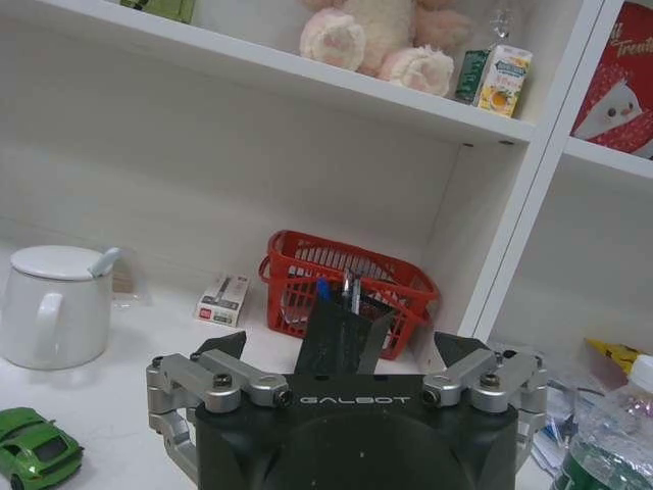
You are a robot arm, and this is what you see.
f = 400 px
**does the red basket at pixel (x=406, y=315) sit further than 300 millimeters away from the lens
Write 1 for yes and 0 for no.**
1

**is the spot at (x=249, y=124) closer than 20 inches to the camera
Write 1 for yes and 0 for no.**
0

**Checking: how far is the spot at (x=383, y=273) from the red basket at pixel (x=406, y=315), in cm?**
Around 15.8 centimeters.

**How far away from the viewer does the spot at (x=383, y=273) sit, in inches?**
Around 26.6 inches.

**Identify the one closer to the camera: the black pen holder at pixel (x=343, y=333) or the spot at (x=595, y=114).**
The black pen holder at pixel (x=343, y=333).

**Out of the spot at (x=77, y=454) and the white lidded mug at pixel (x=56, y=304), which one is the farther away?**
The white lidded mug at pixel (x=56, y=304).

